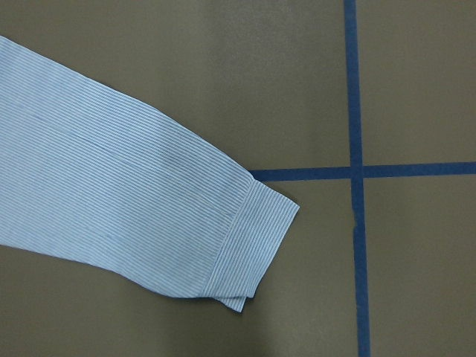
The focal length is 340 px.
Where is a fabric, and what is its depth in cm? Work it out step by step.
Pixel: (109, 186)
Opposite edges: (84, 262), (155, 109)
Size in the image = sqrt((155 - 84)**2 + (262 - 109)**2) = 169 px
Physical size ~ 14.5 cm
Distance = focal length * physical size / size in the image = 340 * 14.5 / 169 = 29.2 cm
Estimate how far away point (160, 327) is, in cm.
29.2
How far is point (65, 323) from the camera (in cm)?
29.7
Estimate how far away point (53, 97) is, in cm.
30.4
